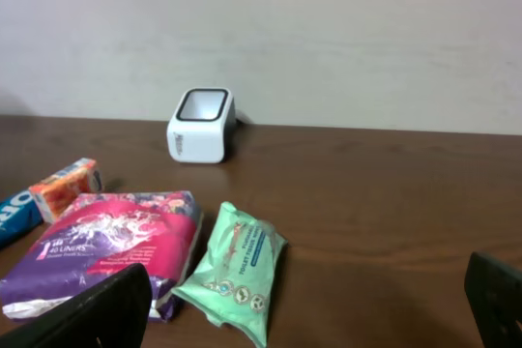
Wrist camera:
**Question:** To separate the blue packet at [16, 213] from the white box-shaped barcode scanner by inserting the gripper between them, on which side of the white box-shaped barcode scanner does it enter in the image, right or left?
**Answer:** Left.

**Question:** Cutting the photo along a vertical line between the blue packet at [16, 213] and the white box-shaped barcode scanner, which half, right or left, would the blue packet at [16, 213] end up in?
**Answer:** Left.

